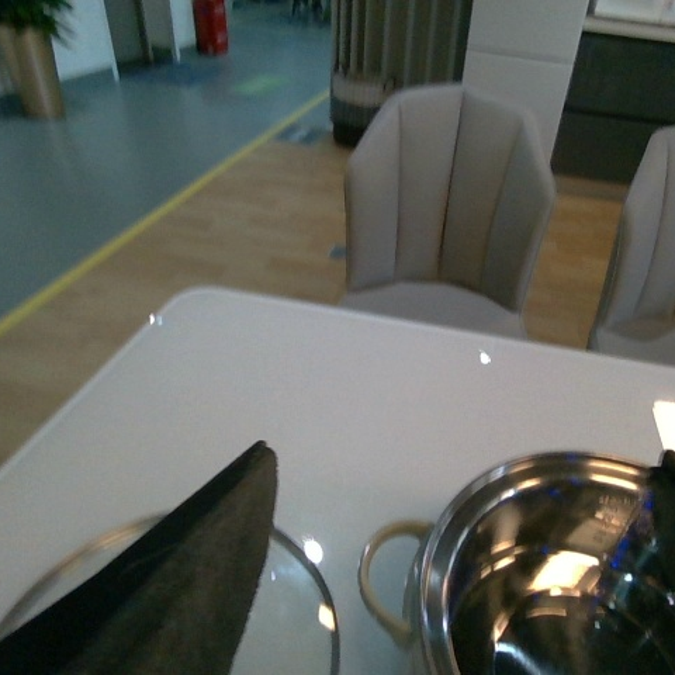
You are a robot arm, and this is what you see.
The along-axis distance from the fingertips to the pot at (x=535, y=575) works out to 18 cm.
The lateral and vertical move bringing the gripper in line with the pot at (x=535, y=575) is 8 cm to the right and 27 cm down.
